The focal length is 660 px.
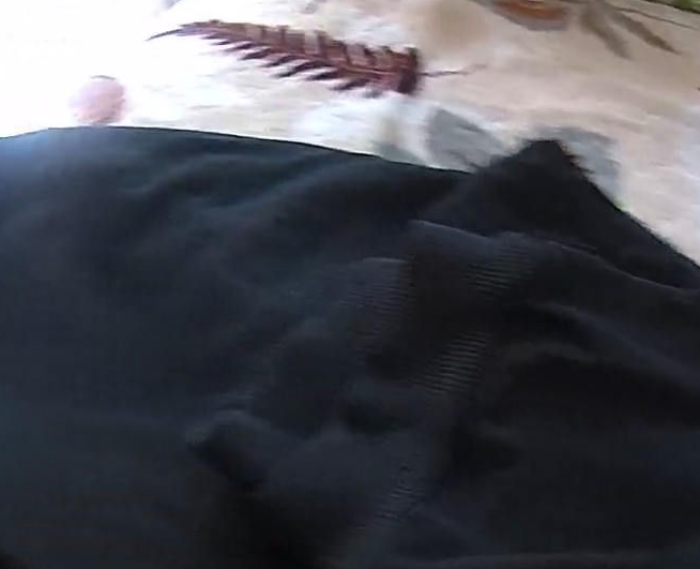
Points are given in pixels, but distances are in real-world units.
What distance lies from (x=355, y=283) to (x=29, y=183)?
144mm

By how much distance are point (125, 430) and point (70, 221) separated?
9.3 centimetres

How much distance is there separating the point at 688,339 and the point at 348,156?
145 millimetres

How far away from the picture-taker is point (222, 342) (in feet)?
0.665

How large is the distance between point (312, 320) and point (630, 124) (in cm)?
21.9

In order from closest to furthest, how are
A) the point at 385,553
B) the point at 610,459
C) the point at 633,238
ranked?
the point at 385,553, the point at 610,459, the point at 633,238

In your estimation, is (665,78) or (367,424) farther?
(665,78)

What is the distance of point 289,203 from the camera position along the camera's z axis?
24.0 centimetres

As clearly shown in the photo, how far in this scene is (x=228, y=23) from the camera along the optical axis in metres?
0.433

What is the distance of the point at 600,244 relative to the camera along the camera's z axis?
0.232 metres

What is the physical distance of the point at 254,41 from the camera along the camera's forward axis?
401mm

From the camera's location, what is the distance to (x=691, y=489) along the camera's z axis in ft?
0.521

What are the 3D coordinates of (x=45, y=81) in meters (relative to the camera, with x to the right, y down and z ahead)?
(-0.782, -0.591, 1.591)

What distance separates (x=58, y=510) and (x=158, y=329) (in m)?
0.068

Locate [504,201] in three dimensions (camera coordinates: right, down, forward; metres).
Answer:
(0.058, -0.033, 0.243)

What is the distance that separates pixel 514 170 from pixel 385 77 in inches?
5.06

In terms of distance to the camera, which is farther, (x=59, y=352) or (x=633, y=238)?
(x=633, y=238)

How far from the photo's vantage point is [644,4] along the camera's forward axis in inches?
17.69

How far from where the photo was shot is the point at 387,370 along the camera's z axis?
0.580 feet

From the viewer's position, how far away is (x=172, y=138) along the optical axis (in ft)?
0.869

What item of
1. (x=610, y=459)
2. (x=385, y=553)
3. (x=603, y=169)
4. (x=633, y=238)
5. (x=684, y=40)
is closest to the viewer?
(x=385, y=553)

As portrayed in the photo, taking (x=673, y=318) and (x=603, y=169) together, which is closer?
(x=673, y=318)

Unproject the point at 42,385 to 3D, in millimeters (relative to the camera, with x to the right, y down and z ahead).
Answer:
(-101, 30, 198)
